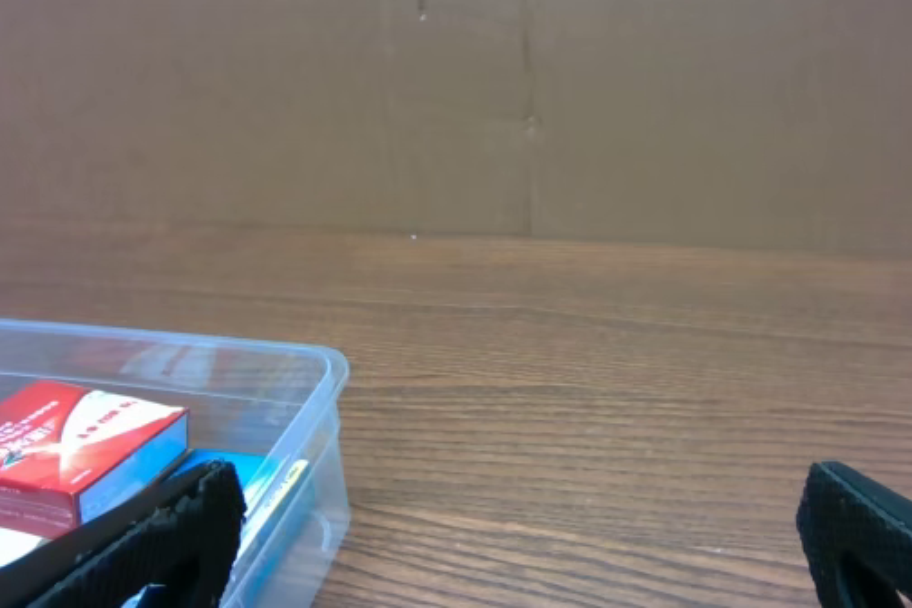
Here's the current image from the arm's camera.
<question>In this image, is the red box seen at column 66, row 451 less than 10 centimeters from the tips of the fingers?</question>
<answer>nope</answer>
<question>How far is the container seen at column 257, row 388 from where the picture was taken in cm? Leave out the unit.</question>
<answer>29.0</answer>
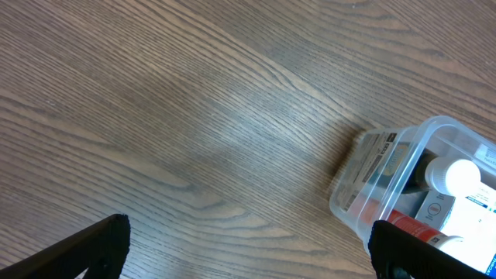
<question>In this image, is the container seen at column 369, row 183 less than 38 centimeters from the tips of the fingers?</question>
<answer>yep</answer>
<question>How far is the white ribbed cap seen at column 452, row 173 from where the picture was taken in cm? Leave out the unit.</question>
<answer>18.7</answer>
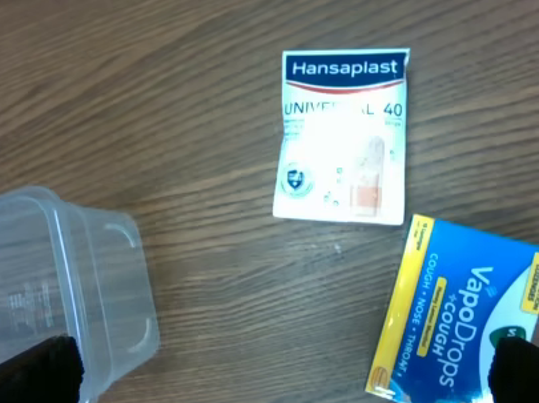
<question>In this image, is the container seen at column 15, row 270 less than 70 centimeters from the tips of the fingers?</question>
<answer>yep</answer>
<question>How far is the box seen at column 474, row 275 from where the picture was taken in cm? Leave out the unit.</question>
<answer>24.6</answer>
